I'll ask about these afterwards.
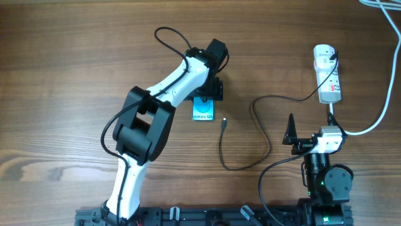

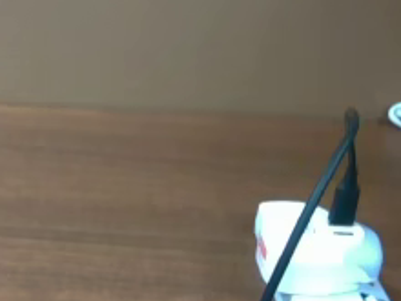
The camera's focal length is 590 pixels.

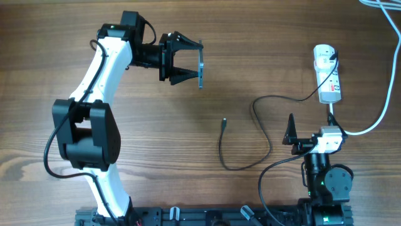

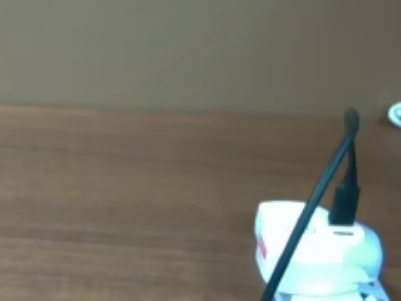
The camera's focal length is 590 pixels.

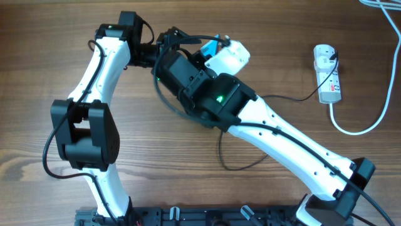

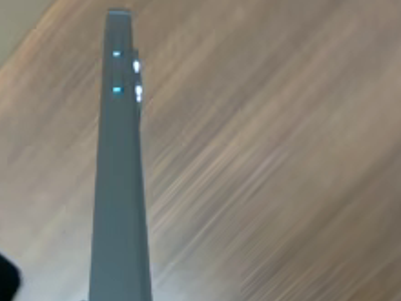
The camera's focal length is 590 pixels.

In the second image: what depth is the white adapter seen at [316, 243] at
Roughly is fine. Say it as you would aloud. fourteen inches
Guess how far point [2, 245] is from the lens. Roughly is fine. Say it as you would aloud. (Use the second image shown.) sixteen inches
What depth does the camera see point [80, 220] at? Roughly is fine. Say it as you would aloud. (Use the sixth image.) nineteen inches
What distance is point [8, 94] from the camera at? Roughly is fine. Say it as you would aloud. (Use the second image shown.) twenty-four inches
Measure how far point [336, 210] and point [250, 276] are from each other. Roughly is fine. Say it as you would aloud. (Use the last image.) three inches
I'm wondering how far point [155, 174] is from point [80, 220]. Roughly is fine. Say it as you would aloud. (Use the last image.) three inches
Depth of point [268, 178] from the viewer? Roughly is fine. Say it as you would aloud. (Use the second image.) twenty-one inches
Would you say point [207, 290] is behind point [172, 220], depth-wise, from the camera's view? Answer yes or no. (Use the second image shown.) no
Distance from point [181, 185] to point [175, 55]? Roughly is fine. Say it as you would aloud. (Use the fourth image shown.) seven inches
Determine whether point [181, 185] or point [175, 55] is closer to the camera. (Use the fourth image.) point [181, 185]
